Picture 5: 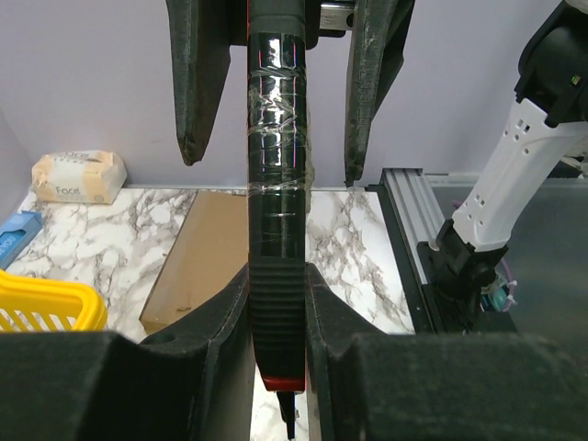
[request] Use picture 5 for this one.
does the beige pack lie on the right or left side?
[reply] left
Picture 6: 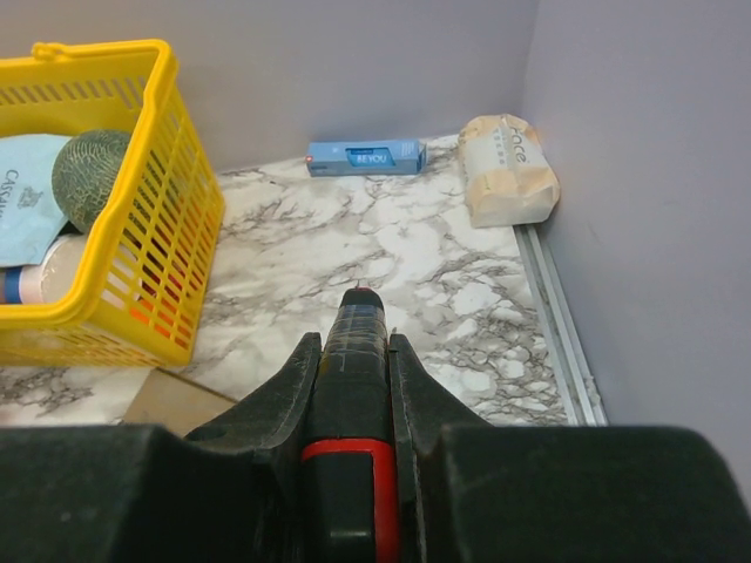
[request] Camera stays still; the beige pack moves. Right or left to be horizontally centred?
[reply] left
